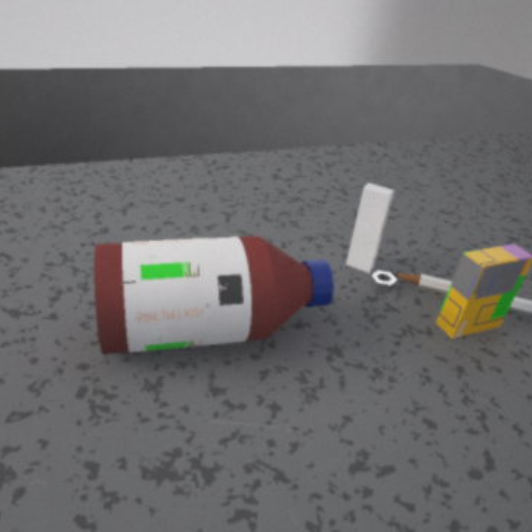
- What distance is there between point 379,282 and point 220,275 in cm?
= 15
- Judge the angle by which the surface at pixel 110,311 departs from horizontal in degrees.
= 65
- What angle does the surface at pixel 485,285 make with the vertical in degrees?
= 0
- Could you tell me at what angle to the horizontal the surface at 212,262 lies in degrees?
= 22
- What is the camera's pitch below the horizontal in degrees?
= 34
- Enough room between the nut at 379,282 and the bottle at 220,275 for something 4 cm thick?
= yep
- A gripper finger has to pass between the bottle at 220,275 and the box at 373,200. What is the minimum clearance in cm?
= 7
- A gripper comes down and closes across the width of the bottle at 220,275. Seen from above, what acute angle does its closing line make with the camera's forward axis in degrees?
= 15
